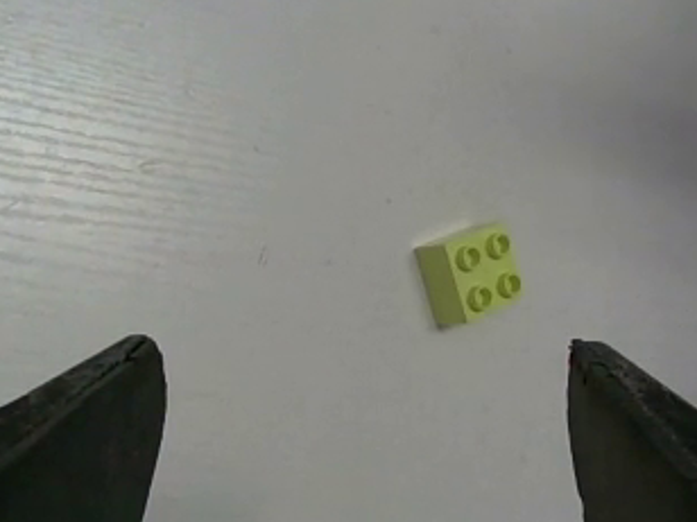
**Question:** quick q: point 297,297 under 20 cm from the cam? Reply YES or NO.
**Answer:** NO.

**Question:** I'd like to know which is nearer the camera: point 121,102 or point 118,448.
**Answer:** point 118,448

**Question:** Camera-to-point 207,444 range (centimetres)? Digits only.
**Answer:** 29.2

